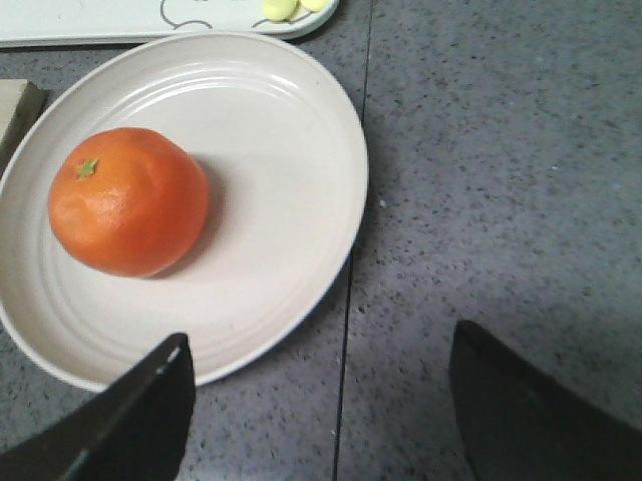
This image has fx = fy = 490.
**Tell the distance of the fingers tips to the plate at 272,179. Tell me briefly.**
Distance from the fingertips to the plate at 272,179: 16.0 centimeters.

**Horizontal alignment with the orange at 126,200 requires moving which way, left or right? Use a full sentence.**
Relative to the gripper, the orange at 126,200 is on the left.

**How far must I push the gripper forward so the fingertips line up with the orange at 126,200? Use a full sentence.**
In the gripper's forward direction, the gap from the tips to the orange at 126,200 measures 10.4 centimeters.

